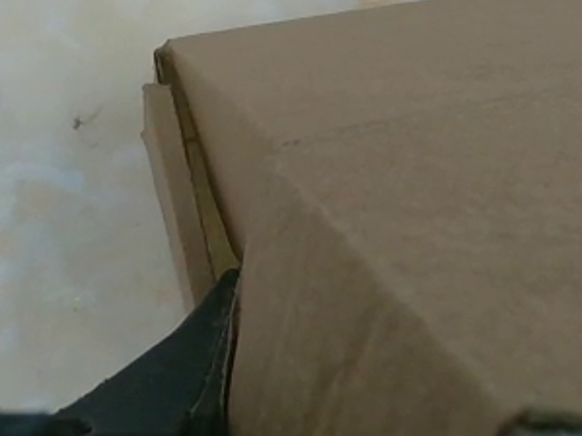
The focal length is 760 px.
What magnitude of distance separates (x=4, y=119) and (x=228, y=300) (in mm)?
107

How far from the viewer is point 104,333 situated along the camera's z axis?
0.197 m

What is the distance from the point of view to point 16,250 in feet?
0.640

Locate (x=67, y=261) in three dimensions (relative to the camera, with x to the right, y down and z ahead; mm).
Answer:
(-58, 11, 198)

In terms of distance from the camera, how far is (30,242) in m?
0.196

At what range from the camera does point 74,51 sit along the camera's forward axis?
20.6 centimetres

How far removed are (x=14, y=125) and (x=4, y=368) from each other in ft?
0.207

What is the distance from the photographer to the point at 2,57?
20.2 centimetres

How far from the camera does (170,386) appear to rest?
0.089m

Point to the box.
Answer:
[524,209]

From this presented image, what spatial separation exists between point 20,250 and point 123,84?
0.052 meters

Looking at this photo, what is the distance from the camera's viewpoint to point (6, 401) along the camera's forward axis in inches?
7.46

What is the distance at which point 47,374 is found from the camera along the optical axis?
192 mm

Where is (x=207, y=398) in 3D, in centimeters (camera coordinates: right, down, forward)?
(-0.9, 2.0, 8.6)
